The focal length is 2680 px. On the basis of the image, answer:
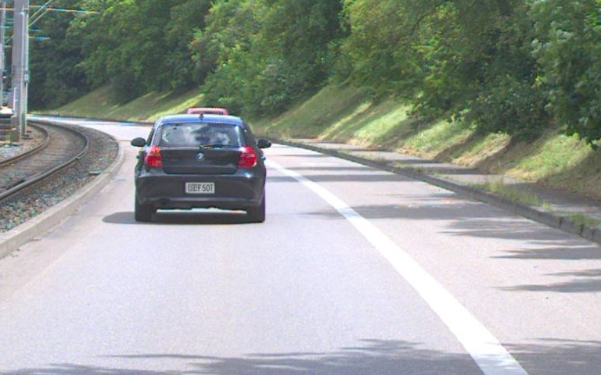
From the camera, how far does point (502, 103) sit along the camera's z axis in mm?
66160

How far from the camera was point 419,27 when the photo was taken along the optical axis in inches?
2665

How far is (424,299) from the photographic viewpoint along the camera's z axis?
20.9 m

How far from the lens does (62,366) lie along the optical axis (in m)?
15.6

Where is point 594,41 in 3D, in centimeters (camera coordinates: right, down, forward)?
(498, -246, 4530)

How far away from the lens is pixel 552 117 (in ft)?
186

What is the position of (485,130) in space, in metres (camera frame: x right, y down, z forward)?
(4.87, -1.50, 70.48)

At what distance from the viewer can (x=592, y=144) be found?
51.7 m

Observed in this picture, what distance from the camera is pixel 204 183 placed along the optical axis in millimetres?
33648

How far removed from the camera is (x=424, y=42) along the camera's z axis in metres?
67.8

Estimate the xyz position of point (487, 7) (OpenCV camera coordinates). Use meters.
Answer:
(3.98, -3.80, 56.68)

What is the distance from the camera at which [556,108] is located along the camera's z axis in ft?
185
